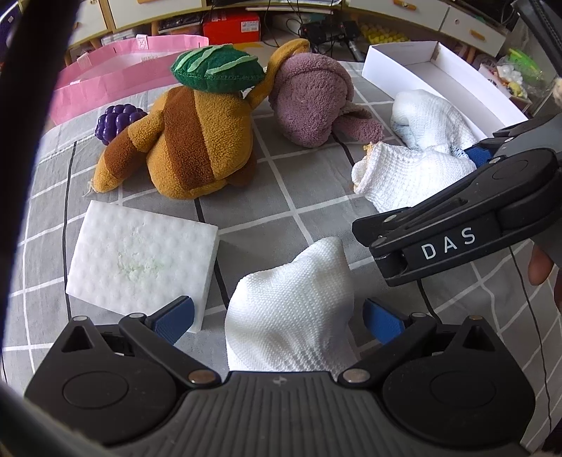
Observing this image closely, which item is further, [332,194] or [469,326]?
[332,194]

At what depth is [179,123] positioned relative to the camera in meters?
0.212

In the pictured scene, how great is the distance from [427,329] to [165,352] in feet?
0.294

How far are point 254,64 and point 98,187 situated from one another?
0.656 ft

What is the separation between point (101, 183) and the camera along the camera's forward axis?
216 mm

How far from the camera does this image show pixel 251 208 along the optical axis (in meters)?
0.244

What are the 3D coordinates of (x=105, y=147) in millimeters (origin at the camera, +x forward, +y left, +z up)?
(266, 231, 114)

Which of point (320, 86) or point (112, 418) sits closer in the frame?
point (112, 418)

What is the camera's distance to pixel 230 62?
0.191 m

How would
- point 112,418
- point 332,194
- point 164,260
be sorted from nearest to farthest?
point 112,418 → point 164,260 → point 332,194

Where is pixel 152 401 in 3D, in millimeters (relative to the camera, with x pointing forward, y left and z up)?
(46, 30, -38)

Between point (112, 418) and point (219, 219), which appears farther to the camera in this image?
point (219, 219)

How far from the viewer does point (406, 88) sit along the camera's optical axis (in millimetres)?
312

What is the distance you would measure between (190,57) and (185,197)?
13.3cm

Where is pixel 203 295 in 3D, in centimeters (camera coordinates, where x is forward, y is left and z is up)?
(17.3, 5.6, -4.1)

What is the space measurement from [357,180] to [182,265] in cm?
16.3

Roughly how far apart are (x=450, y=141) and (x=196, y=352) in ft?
1.109

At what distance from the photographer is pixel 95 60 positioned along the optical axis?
340 mm

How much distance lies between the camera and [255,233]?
0.235 meters

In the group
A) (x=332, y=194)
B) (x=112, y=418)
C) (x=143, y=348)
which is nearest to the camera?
(x=112, y=418)

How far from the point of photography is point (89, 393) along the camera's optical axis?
4.1 cm

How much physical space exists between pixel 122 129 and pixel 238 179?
0.154 m

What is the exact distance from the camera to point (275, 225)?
9.40 inches
